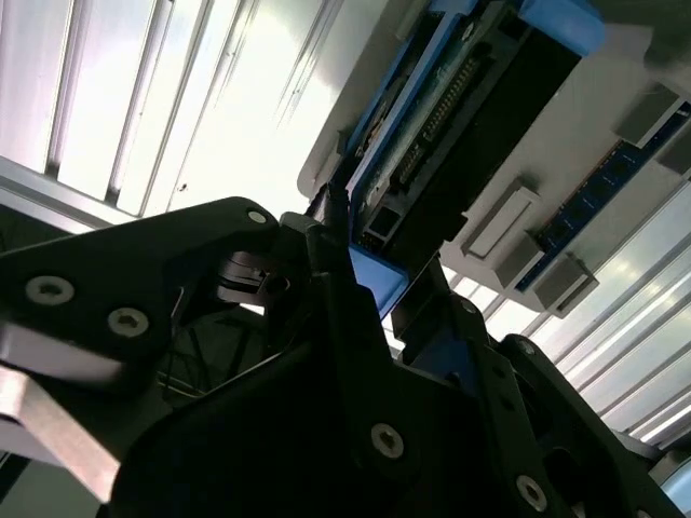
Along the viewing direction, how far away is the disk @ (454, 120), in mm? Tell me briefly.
It's about 107 mm away.
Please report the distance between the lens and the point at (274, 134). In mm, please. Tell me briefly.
It's 264 mm away.
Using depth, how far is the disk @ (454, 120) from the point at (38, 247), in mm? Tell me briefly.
I get 92 mm.
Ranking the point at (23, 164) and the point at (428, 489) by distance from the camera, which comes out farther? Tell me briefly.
The point at (23, 164).
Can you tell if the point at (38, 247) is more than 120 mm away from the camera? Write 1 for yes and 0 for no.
0
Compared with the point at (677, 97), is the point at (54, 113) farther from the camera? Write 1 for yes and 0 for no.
1
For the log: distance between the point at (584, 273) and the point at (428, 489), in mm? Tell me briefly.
About 252 mm, straight-line.
